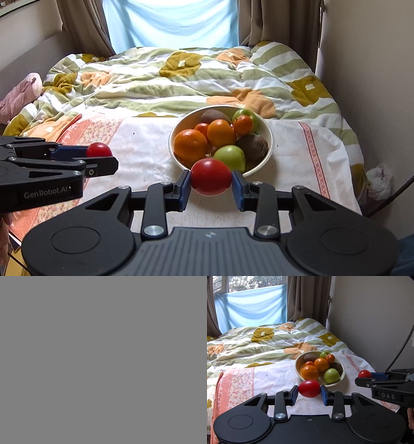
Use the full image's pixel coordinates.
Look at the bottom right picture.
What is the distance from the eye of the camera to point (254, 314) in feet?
3.936

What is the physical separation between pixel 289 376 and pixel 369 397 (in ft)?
1.086

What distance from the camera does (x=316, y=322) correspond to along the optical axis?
3.799ft

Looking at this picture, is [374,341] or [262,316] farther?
[262,316]

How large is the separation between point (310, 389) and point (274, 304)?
59.65 inches

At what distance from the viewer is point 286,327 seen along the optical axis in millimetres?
1115

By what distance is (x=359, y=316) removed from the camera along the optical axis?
89.9 centimetres

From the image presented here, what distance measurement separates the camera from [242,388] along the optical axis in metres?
0.289

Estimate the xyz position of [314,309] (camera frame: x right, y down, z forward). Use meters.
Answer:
(0.064, -0.753, 1.332)

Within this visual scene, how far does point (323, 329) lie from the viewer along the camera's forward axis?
3.673ft

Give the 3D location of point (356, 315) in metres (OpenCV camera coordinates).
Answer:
(0.506, -0.504, 0.938)

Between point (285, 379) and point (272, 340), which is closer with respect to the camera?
point (285, 379)

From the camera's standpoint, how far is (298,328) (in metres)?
1.181

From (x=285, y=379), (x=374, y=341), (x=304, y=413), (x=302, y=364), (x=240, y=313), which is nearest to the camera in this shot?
(x=304, y=413)

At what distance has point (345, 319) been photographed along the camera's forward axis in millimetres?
1101

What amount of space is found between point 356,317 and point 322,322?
655 millimetres

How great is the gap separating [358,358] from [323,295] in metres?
1.210
